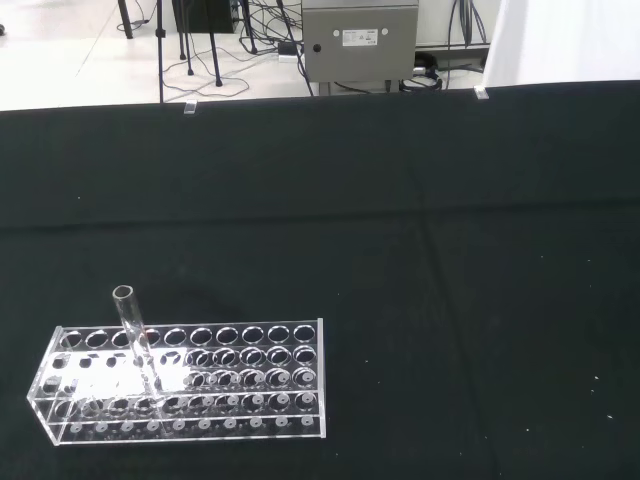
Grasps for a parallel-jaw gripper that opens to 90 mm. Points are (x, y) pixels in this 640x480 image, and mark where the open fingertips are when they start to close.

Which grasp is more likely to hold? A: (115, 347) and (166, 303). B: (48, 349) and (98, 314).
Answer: A

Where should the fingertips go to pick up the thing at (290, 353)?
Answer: [[99, 311], [167, 310]]

